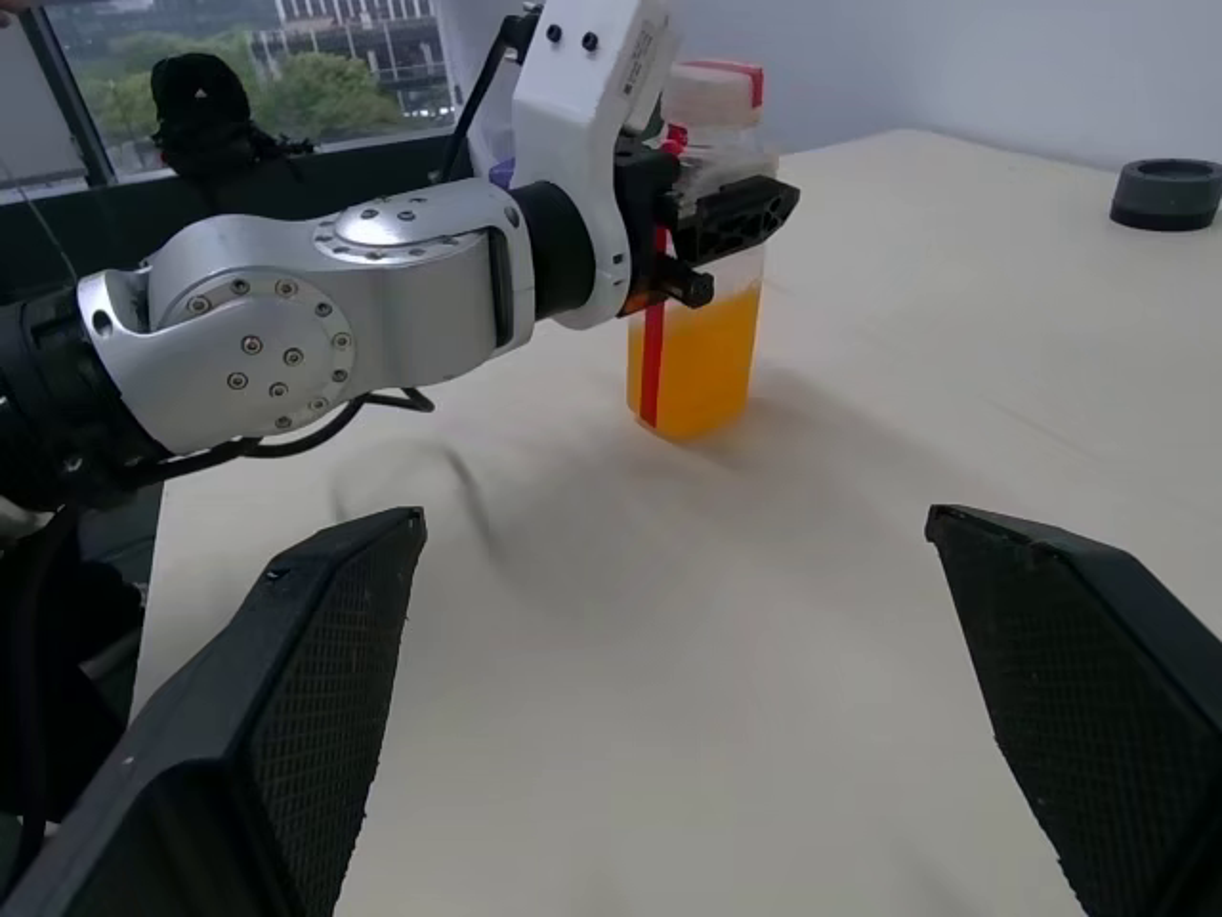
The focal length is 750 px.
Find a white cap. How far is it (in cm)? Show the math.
Pixel: (711, 94)
Opposite edges: (712, 127), (714, 62)
Size in the image = √((714 - 712)² + (127 - 62)²) = 65 px
True size ≈ 2.6 cm
Distance from the camera = focal length · true size / size in the image = 750 · 2.6 / 65 = 30.0 cm
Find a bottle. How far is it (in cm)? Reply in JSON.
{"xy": [690, 354], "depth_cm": 34.7}
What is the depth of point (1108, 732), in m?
0.07
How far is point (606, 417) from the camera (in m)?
0.39
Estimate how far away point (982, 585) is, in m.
0.09
